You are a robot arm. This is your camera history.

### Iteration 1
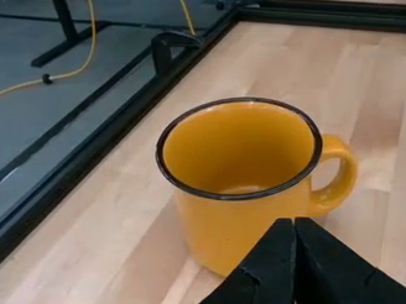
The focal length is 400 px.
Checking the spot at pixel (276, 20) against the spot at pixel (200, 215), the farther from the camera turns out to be the spot at pixel (276, 20).
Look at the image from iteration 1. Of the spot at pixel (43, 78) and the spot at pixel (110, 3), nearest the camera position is the spot at pixel (43, 78).

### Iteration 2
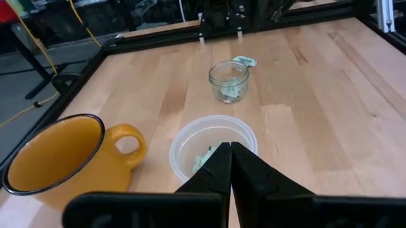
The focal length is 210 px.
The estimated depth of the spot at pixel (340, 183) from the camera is 24.2 cm.

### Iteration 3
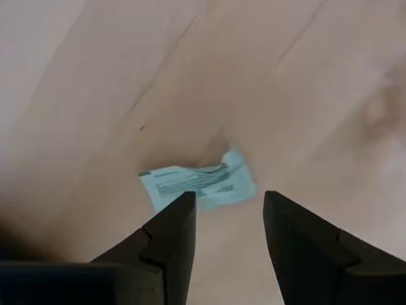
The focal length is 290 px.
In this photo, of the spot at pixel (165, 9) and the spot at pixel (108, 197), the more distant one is the spot at pixel (108, 197).
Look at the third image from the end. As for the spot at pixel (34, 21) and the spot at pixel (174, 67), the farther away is the spot at pixel (34, 21).
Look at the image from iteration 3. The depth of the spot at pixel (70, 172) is 16.7 cm.
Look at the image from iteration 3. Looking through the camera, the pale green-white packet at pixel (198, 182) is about 16.8 cm away.
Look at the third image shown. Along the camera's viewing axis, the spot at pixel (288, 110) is 15.9 cm out.
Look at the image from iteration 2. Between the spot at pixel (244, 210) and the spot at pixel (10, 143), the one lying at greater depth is the spot at pixel (10, 143).
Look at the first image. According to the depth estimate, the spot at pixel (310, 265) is 7.5 cm from the camera.
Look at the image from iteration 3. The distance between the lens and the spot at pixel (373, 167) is 16.8 cm.
